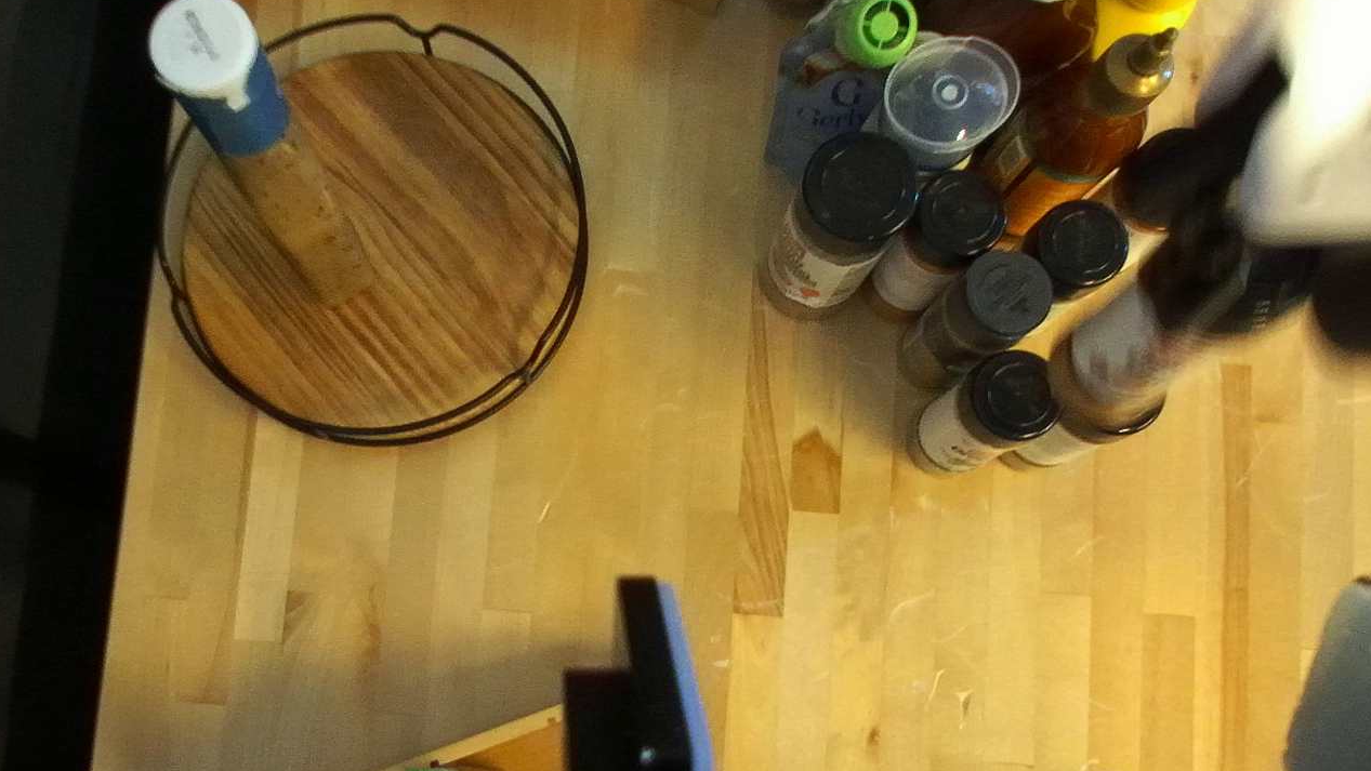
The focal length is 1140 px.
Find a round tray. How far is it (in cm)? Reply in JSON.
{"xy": [385, 369], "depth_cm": 64.0}
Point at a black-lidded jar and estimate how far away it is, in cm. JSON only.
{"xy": [991, 307], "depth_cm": 54.0}
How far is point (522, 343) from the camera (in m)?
0.639
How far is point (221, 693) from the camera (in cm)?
64.9
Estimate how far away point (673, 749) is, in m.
0.111
